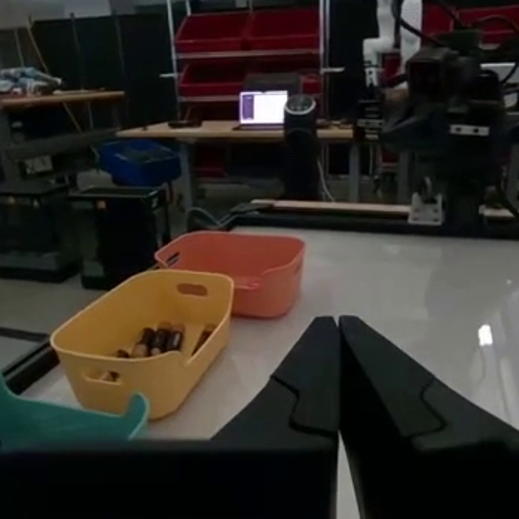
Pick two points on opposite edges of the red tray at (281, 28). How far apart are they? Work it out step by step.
Actual span ≈ 56.0 cm
Opposite edges: (247, 29), (318, 29)
Span in pixels = 318 - 247 = 71 px
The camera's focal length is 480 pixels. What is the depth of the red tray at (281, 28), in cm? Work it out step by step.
Distance from the camera = focal length · actual span / span in pixels = 480 · 56.0 / 71 = 378.6 cm
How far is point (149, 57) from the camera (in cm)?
404.8
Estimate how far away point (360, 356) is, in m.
0.08
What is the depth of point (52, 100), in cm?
343.0
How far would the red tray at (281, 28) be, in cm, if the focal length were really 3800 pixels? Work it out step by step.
Distance from the camera = focal length · actual span / span in pixels = 3800 · 56.0 / 71 = 2997.2 cm
